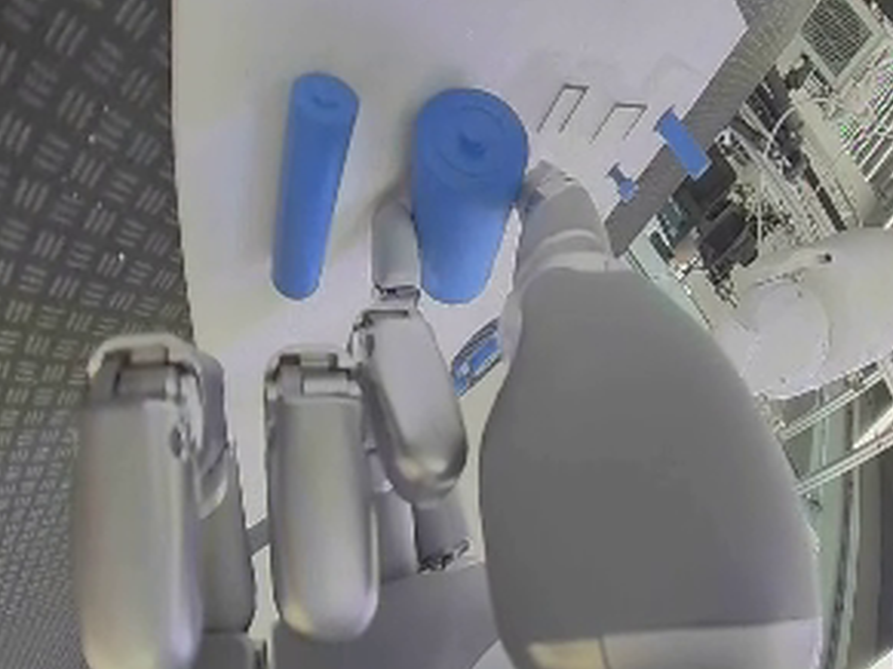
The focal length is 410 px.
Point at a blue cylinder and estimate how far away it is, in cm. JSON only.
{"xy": [320, 108], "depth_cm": 7.3}
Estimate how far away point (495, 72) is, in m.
0.122
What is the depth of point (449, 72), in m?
0.109
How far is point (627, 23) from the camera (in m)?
0.152
